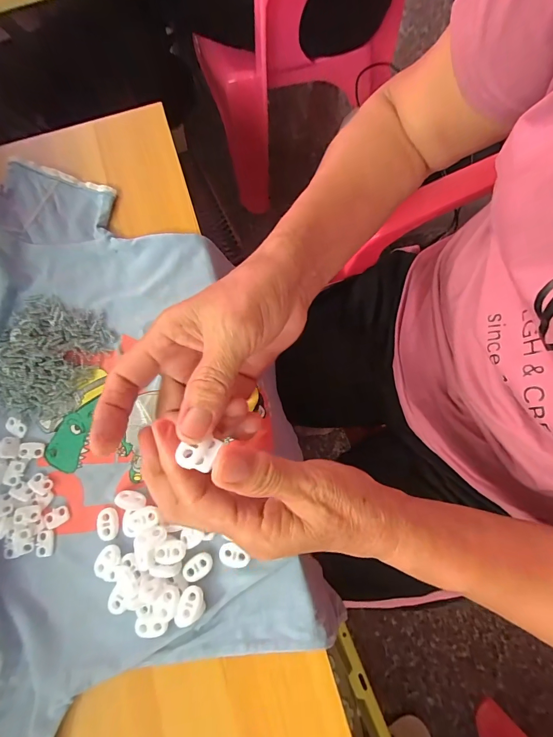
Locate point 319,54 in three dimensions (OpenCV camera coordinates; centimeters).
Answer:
(7.8, -57.1, 64.3)

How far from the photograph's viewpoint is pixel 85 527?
27.0cm

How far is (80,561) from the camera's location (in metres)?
0.264

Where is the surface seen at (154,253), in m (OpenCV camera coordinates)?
(-0.112, -0.105, 0.325)

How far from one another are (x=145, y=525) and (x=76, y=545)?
0.061m

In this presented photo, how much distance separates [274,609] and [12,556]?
19.8 cm

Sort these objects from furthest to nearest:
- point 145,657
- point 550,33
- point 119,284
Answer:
point 119,284
point 145,657
point 550,33

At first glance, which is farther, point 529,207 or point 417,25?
point 417,25

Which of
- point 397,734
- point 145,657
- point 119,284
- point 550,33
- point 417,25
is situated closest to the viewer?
point 550,33

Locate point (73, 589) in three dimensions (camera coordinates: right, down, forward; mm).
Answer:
(-149, 162, 259)

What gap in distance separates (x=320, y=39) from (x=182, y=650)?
2.832 feet

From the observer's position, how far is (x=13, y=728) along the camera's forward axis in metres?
0.236

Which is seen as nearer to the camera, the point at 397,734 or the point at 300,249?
the point at 300,249

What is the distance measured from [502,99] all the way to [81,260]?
0.345 metres

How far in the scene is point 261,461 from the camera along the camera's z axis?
6.92 inches

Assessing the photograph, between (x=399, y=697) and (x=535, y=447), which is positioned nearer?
(x=535, y=447)

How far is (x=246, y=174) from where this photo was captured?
3.310 feet

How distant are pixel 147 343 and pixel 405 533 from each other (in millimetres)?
187

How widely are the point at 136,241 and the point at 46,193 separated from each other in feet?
0.355

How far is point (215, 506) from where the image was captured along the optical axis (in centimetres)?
18.5

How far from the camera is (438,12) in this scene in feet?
3.490

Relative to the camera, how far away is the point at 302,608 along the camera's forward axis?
0.825 ft

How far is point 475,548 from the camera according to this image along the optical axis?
217mm
